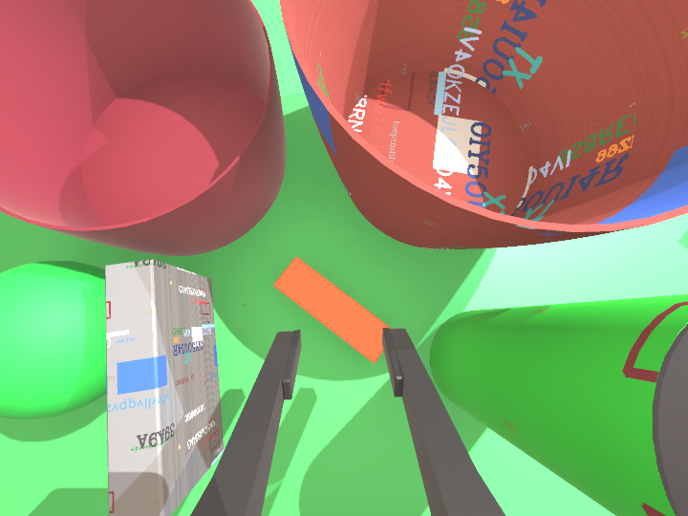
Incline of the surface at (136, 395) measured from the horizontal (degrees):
0°
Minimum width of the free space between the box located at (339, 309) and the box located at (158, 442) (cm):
3.5 cm
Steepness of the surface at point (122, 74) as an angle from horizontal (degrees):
83°
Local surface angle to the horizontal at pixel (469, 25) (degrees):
78°
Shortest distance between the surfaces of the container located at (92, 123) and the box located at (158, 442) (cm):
1.1 cm
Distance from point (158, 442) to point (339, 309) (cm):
9.4 cm
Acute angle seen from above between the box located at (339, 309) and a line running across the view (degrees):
37°
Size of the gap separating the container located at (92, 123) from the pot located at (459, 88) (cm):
1.3 cm
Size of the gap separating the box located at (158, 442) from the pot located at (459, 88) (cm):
7.8 cm
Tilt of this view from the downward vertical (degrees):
11°
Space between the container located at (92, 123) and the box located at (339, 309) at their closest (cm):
3.1 cm
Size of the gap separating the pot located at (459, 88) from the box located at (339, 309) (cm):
3.9 cm
